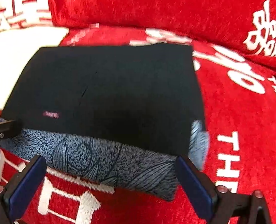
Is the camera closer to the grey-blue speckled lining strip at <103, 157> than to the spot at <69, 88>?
yes

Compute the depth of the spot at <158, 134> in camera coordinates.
about 14.0 centimeters

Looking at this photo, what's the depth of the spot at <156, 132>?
about 14.0 centimeters

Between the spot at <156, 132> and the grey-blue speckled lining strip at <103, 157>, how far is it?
about 5.2 centimeters

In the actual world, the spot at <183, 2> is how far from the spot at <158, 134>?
about 35.7 centimeters

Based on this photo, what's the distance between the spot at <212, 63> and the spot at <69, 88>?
about 31.5 centimeters

